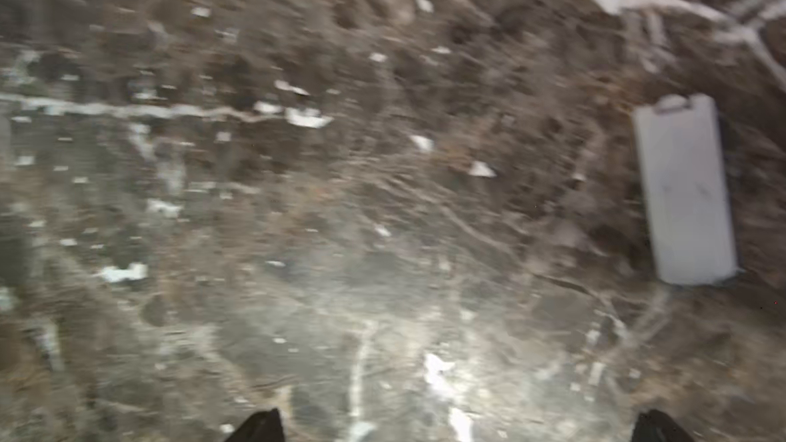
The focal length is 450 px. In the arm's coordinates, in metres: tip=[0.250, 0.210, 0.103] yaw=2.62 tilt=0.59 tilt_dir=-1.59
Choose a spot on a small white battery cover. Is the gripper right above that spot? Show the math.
Small white battery cover: pixel (684, 189)
Going straight down, the gripper lands at: (518, 325)
Gap right in the picture ≈ 0.060 m
Gap up in the picture ≈ 0.051 m
Picture right, in the arm's axes = (cos(yaw), sin(yaw)) = (cos(2.62), sin(2.62)) = (-0.867, 0.498)
Picture up, in the arm's axes = (-sin(yaw), cos(yaw)) = (-0.498, -0.867)
Move = gap right · picture right + gap up · picture up = 0.060 · (-0.867, 0.498) + 0.051 · (-0.498, -0.867) = (-0.077, -0.014) m
Target = tip + move = (0.250, 0.210) + (-0.077, -0.014) = (0.173, 0.196) m
Length of the move = √((-0.077)² + (-0.014)²) = 0.078 m
Lined up (within 0.02 m)? 0.078 ≥ 0.02, so no
